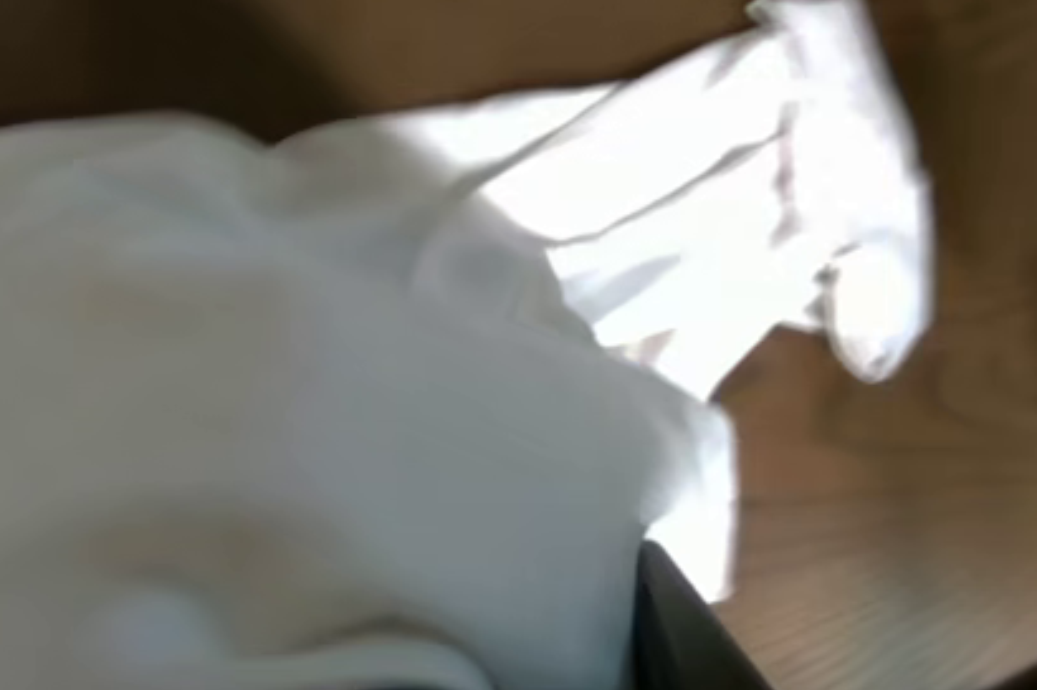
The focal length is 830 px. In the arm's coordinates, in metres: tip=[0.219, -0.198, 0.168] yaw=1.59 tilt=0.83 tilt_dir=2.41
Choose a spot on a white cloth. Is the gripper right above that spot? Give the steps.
White cloth: at (49, 554)
Where the gripper would land: (192, 460)
Gap right in the picture ≈ -0.039 m
Gap up in the picture ≈ -0.014 m
Picture right, in the arm's axes = (cos(yaw), sin(yaw)) = (cos(1.59), sin(1.59)) = (-0.019, 1.000)
Picture up, in the arm's axes = (-sin(yaw), cos(yaw)) = (-1.000, -0.019)
Move = gap right × picture right + gap up × picture up = -0.039 × (-0.019, 1.000) + (-0.014) × (-1.000, -0.019) = (0.015, -0.039) m
Goal = tip + move = (0.219, -0.198) + (0.015, -0.039) = (0.234, -0.237) m
Length of the move = √(0.015² + (-0.039)²) = 0.042 m
Lined up (within 0.02 m)? 0.042 ≥ 0.02, so no
